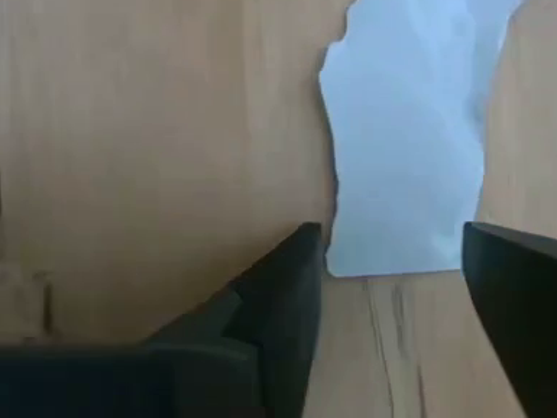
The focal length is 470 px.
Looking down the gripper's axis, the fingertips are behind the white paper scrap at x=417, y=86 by 3.1 cm.
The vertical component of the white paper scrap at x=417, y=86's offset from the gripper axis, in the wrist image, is 3.0 cm up.
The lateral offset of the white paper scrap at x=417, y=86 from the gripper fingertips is 0.9 cm right.
